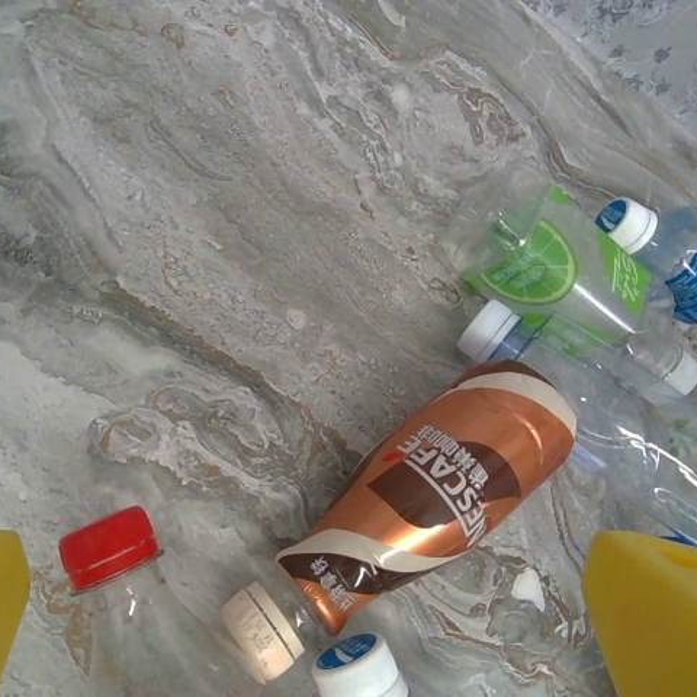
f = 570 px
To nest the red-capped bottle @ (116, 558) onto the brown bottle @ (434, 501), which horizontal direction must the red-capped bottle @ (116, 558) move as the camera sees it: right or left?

right

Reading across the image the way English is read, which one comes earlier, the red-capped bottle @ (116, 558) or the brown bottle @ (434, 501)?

the red-capped bottle

